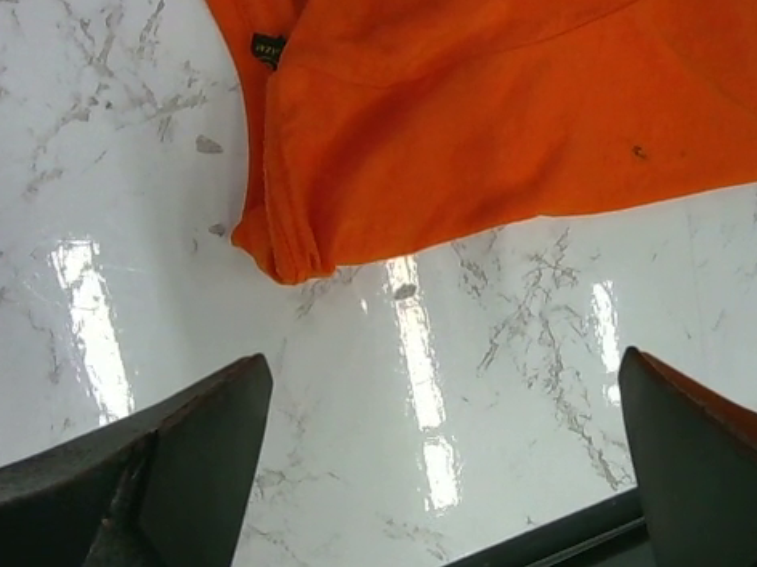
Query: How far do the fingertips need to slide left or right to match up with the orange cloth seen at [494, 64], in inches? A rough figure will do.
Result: 1 right
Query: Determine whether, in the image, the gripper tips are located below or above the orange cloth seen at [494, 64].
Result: below
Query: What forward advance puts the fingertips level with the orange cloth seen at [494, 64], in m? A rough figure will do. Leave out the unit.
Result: 0.18
